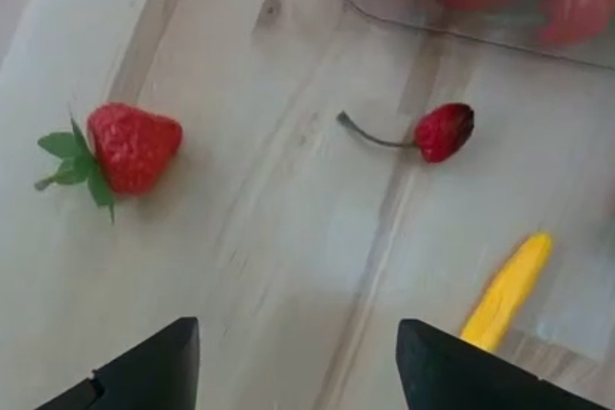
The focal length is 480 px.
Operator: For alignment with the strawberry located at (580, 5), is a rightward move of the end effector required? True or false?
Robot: True
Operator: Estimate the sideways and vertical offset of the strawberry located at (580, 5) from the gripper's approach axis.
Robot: It's 10.4 cm right and 8.1 cm up in the gripper's frame.
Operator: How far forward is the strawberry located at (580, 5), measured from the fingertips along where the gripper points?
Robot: The strawberry located at (580, 5): 9.1 cm.
